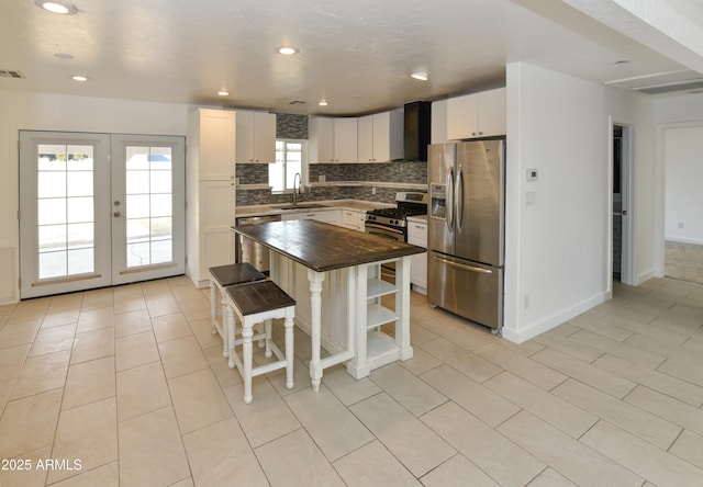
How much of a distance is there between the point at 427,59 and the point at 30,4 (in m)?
2.64

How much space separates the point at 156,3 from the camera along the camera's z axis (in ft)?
7.30

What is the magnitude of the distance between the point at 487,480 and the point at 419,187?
4.40 m

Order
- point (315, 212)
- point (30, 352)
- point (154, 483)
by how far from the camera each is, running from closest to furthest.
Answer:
point (154, 483), point (30, 352), point (315, 212)

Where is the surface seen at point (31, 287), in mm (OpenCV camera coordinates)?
(-3777, 525, 4715)

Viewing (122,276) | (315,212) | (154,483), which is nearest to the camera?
(154,483)

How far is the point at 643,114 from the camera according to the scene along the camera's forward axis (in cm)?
504

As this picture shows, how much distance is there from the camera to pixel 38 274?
4.77 metres

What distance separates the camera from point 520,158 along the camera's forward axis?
135 inches

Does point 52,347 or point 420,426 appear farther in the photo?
point 52,347

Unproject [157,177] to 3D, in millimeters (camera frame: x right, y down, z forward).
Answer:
(-2605, -893, 5371)

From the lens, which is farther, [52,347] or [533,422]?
[52,347]

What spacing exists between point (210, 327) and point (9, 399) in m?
1.54

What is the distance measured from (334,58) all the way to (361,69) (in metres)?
0.43

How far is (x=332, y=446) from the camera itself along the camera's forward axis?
2.22 metres

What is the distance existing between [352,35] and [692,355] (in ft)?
12.2

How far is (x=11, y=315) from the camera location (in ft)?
13.9

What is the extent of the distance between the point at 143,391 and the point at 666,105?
21.8 ft

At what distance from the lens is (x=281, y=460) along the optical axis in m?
2.12

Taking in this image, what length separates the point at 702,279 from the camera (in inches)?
215

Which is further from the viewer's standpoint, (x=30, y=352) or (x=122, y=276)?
(x=122, y=276)

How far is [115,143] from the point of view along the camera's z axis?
5027 mm

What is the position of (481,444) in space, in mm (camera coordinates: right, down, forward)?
(728, 1128, 2236)
